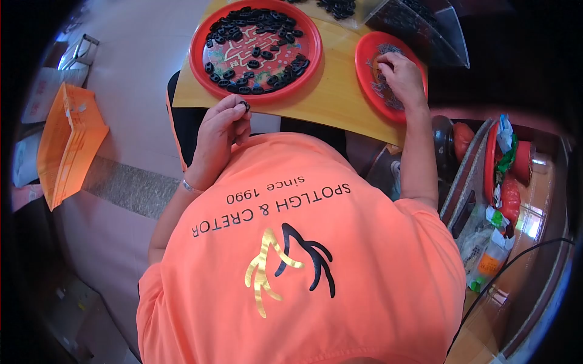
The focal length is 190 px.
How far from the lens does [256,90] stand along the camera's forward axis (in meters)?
0.29

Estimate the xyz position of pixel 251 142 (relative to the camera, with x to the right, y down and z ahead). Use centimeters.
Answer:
(-7.7, -8.8, 30.4)

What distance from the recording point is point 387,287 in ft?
0.44

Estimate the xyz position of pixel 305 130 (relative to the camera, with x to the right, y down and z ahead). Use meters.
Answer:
(0.022, -0.164, 0.468)

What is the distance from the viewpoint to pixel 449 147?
665 mm

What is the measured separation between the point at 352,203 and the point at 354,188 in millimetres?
20

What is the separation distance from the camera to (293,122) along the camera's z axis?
0.48 m

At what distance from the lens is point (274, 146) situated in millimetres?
271

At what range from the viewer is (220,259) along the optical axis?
0.499ft

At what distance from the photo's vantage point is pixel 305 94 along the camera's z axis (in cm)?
31.8

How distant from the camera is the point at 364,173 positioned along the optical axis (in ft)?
3.35

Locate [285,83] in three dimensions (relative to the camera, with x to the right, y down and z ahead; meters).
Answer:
(-0.022, -0.200, 0.296)

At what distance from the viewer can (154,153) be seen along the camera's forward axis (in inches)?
35.09

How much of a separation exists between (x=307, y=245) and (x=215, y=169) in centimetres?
16.8
